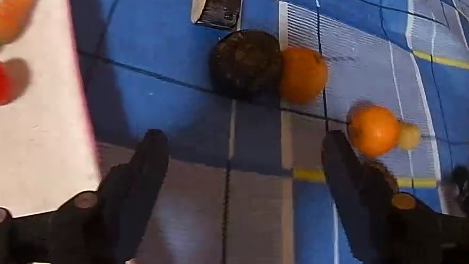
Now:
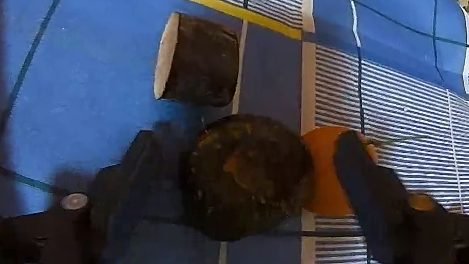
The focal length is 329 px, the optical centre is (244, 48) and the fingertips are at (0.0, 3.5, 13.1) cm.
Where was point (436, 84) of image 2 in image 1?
[381, 37]
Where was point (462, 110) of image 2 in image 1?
[404, 57]
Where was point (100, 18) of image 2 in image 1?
out of view
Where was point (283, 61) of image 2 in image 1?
[266, 10]
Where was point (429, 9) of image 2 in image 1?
out of view
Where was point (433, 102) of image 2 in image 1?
[377, 48]
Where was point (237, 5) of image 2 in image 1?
out of view
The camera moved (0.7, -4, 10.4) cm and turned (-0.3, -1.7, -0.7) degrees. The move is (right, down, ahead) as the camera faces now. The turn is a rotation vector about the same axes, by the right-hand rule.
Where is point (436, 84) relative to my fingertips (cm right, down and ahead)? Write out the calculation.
Same point in image 1: (381, 37)
Lens distortion: too large to triangulate
Depth by eye ~ 22.2 cm
Right of the camera ~ 14.9 cm
Down from the camera ~ 2.8 cm
Offset = (right, down, depth) - fingertips = (14.9, 2.8, 22.2) - (0.0, 3.5, 13.1) = (14.9, -0.7, 9.1) cm
Would the fingertips close on that exact spot? no
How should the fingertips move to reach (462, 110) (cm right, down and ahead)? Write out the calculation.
Same point in image 1: (404, 57)
Lens distortion: too large to triangulate
Depth by eye ~ 22.0 cm
Right of the camera ~ 17.7 cm
Down from the camera ~ 5.0 cm
Offset = (right, down, depth) - fingertips = (17.7, 5.0, 22.0) - (0.0, 3.5, 13.1) = (17.7, 1.5, 8.9) cm
Would the fingertips close on that exact spot? no
